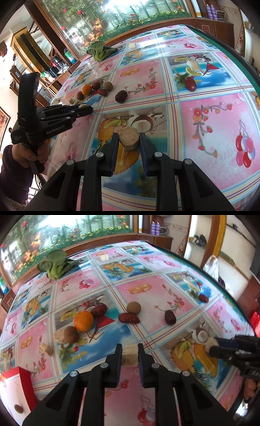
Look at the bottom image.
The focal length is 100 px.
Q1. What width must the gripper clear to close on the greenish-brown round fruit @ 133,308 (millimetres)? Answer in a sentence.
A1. The greenish-brown round fruit @ 133,308 is approximately 23 millimetres in width.

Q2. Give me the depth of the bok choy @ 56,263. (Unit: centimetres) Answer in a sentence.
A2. The bok choy @ 56,263 has a depth from the camera of 21.7 centimetres.

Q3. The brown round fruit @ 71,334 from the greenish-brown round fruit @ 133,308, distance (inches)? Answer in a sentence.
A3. The brown round fruit @ 71,334 and the greenish-brown round fruit @ 133,308 are 4.0 inches apart.

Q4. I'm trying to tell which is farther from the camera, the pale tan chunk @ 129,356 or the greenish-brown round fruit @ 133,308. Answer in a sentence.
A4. Ranking the pale tan chunk @ 129,356 and the greenish-brown round fruit @ 133,308 by depth, the farther comes out as the greenish-brown round fruit.

